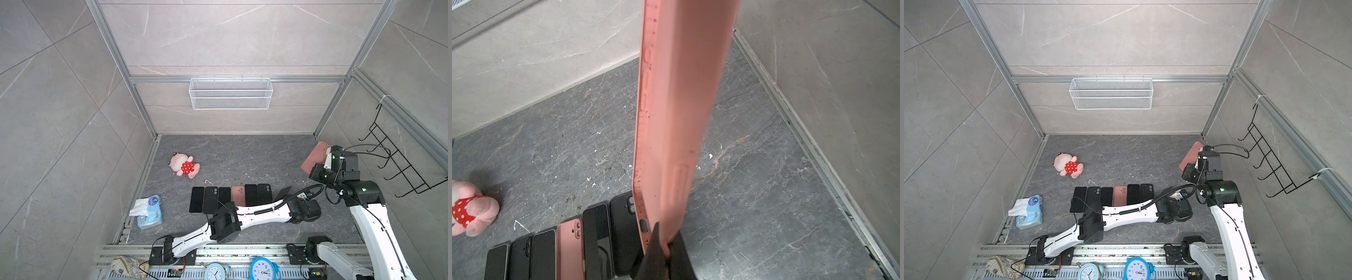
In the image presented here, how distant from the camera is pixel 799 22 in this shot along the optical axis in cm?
32.0

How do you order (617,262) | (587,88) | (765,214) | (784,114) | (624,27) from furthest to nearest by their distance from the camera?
(587,88), (624,27), (784,114), (617,262), (765,214)

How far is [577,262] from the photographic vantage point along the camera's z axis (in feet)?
1.193

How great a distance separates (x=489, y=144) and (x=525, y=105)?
179mm

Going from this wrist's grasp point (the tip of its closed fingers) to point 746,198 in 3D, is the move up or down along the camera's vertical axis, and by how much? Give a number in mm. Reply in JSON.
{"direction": "down", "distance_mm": 67}

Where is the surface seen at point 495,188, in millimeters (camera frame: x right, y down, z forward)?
(-539, 141, 491)

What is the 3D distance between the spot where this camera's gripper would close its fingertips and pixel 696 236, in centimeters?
28.1

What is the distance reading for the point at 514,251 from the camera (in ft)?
1.329

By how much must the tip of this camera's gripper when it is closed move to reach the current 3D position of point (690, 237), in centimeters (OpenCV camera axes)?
(4.8, 14.2, 23.9)

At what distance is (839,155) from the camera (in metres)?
0.324

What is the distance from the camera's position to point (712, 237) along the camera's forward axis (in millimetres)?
325

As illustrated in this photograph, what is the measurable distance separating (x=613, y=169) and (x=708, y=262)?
0.973ft

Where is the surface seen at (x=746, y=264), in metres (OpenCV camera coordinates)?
(0.151, 0.223, 0.300)

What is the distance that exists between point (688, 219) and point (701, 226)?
0.033 metres

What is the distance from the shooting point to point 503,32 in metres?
0.403

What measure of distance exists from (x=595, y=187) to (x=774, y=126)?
1.555ft

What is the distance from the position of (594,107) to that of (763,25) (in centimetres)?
54.2

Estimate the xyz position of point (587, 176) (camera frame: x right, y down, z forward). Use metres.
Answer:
(-0.223, 0.094, 0.434)

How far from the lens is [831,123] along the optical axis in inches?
12.61

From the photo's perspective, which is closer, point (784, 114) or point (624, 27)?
point (784, 114)

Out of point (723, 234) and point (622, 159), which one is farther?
point (622, 159)

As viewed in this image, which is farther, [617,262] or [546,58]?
[546,58]

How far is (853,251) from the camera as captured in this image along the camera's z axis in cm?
27.5

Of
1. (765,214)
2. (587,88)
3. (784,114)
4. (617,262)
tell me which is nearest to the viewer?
(765,214)

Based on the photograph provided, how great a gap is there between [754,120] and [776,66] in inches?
6.47

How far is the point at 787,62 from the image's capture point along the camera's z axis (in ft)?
1.267

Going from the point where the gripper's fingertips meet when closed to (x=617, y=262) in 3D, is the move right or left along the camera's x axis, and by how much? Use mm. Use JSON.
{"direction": "left", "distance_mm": 113}
